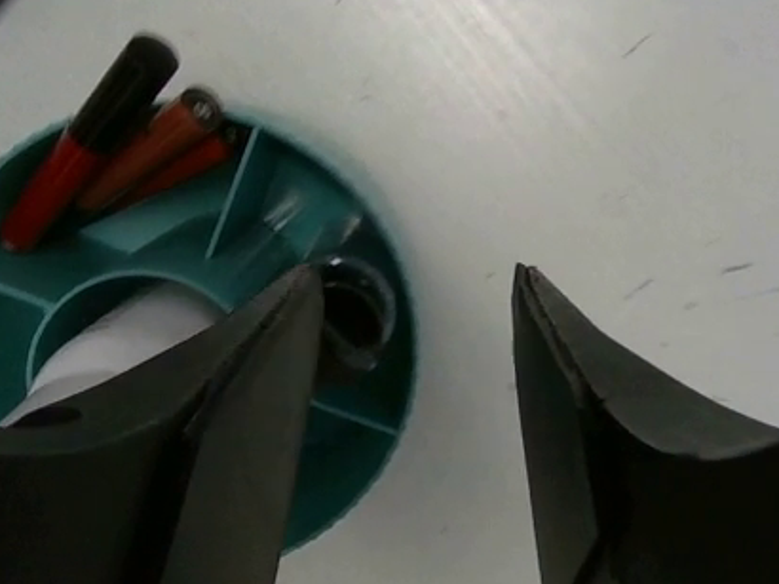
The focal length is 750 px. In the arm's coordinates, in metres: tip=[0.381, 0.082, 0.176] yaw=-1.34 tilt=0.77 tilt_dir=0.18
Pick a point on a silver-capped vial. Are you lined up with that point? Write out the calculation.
Silver-capped vial: pixel (348, 303)
Going straight down, the gripper lands at: (411, 191)
Offset right in the image ≈ -0.017 m
Offset up in the image ≈ -0.016 m
Image right, in the arm's axes = (cos(yaw), sin(yaw)) = (cos(-1.34), sin(-1.34)) = (0.229, -0.973)
Image up, in the arm's axes = (-sin(yaw), cos(yaw)) = (0.973, 0.229)
Move = offset right × image right + offset up × image up = -0.017 × (0.229, -0.973) + (-0.016) × (0.973, 0.229) = (-0.019, 0.013) m
Goal = tip + move = (0.381, 0.082) + (-0.019, 0.013) = (0.362, 0.095) m
Distance to move = √((-0.019)² + 0.013²) = 0.023 m
Lined up (within 0.02 m)? 0.023 ≥ 0.02, so no
